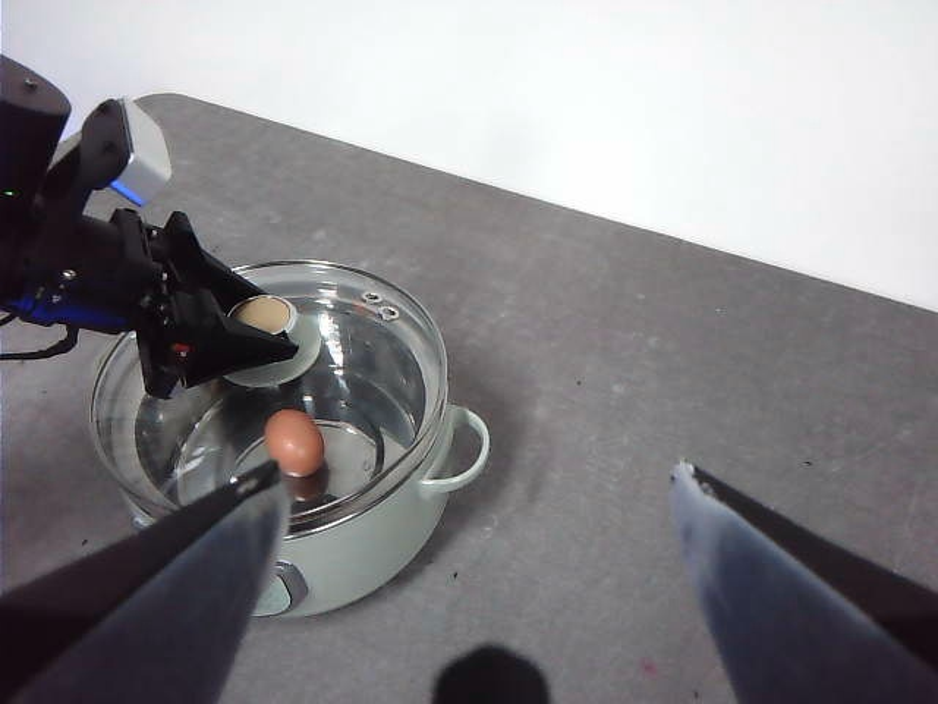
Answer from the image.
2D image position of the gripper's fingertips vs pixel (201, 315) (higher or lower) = lower
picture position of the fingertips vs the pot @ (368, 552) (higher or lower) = higher
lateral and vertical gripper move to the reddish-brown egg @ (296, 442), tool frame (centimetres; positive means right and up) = -13.9, -17.6
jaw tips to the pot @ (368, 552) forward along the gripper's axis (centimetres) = 25.5
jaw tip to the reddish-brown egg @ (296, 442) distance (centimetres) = 39.9
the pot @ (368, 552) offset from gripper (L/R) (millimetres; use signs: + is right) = -76
